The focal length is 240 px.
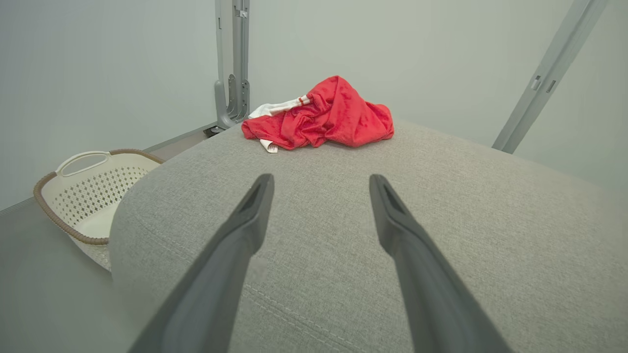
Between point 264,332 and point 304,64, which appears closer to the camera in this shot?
point 264,332

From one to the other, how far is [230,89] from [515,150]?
101.6 cm

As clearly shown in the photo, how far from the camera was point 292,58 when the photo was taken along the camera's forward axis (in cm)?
82.9

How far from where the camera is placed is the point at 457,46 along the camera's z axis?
0.635m

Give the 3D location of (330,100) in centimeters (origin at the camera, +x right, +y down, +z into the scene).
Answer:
(2.8, -10.7, 37.7)

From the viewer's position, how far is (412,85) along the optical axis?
727 mm

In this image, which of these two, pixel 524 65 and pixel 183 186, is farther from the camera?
pixel 524 65

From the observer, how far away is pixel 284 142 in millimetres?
365

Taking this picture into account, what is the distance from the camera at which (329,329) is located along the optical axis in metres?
0.188

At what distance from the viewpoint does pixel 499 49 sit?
60.4 cm

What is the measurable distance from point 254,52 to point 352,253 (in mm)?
857

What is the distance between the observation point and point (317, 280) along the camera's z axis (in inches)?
8.42

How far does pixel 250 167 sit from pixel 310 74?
0.605 meters

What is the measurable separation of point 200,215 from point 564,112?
2.970 ft

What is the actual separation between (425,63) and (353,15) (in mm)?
249

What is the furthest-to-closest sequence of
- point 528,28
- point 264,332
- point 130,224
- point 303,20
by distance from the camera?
point 303,20 → point 528,28 → point 130,224 → point 264,332

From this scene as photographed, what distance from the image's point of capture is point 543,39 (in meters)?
0.559

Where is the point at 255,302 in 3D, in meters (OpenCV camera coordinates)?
(-0.049, 0.112, 0.200)

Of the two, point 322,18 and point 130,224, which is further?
point 322,18

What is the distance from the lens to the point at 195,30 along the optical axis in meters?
0.758

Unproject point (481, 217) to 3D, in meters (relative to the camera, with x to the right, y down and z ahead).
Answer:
(0.206, 0.061, 0.291)

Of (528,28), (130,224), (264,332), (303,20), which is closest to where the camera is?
(264,332)

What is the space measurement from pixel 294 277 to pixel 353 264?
0.185 ft
